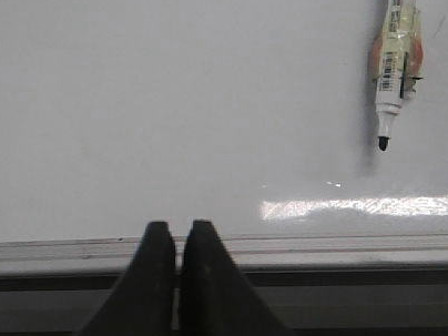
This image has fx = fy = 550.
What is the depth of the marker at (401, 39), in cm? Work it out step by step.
True size ≈ 2.4 cm
Endpoints: (376, 39), (419, 39)
Size in pixels = 419 - 376 = 43 px
Depth = focal length · true size / size in pixels = 550 · 2.4 / 43 = 30.7 cm
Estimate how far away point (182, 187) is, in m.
0.329
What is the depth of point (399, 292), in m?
0.321
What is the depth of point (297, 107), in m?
0.336
